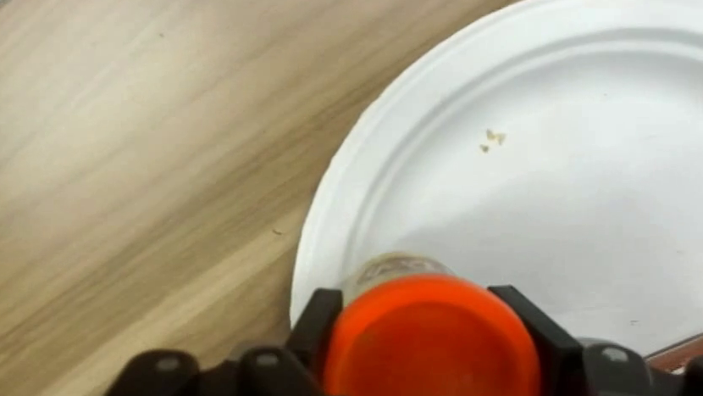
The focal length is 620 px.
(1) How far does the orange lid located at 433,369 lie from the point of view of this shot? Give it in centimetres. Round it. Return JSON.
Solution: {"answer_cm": 15}
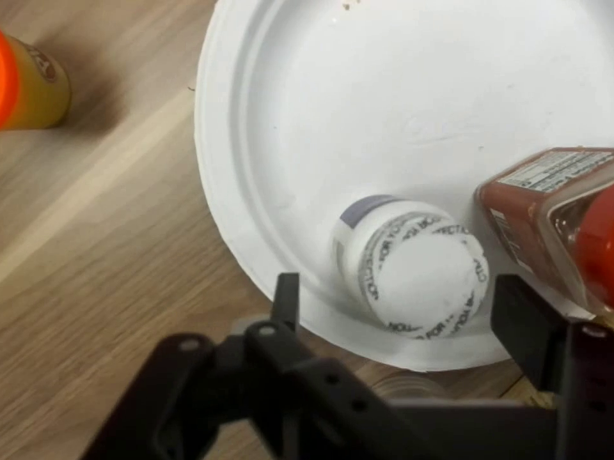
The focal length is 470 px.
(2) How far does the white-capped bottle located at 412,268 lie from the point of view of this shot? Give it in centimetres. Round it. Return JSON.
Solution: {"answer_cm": 14}
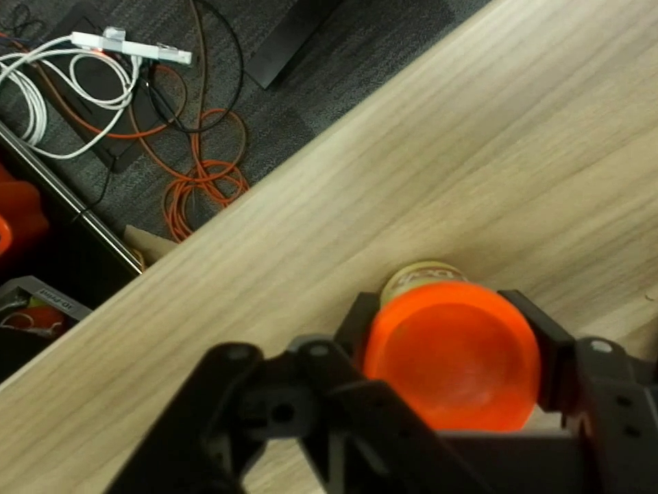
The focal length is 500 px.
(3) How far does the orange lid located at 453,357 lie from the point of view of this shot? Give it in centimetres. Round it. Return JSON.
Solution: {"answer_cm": 14}
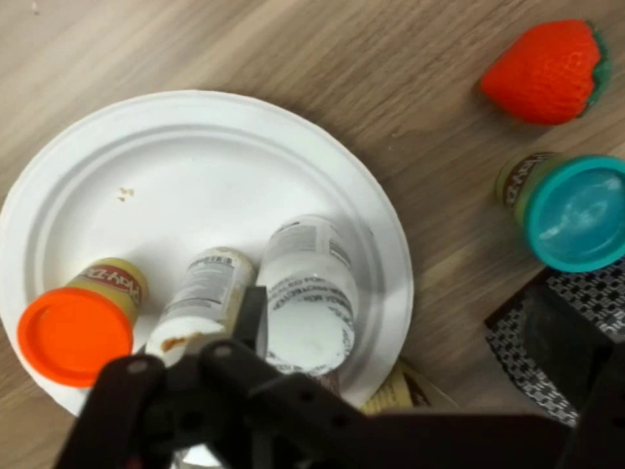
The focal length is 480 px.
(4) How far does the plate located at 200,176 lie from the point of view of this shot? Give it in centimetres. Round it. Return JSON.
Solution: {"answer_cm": 25}
